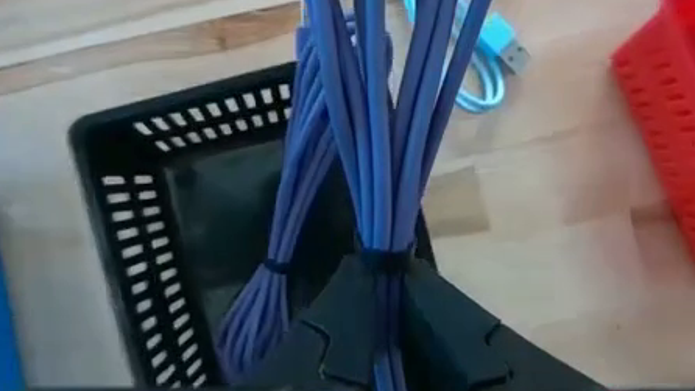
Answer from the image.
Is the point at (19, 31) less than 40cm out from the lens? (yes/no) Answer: Yes.
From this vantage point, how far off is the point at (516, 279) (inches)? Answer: 10.1in.
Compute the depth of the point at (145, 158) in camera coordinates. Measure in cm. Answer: 21.4cm.
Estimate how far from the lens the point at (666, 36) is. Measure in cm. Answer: 20.8cm.
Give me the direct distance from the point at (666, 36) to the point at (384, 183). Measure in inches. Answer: 7.2in.
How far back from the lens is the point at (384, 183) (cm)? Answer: 9.0cm.
